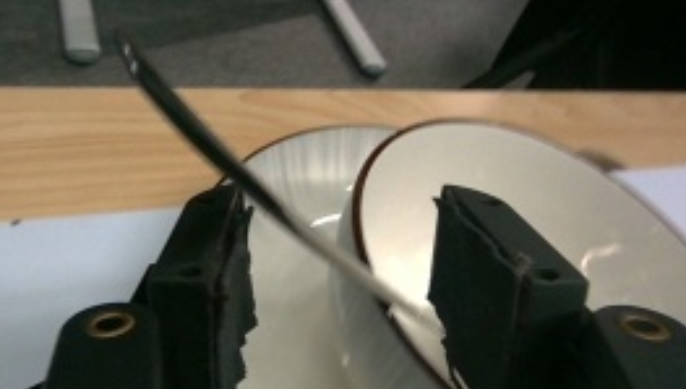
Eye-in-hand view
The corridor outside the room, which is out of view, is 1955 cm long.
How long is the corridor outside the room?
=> 1955 cm
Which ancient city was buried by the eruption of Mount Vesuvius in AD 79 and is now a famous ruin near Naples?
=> Pompeii
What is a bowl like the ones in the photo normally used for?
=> It is normally used for holding food such as soup or cereal.
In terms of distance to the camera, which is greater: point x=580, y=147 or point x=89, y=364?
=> point x=580, y=147
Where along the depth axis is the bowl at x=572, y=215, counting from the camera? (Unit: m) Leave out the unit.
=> 0.192
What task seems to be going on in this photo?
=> Handling tableware with a gripper
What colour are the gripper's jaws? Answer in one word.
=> Black
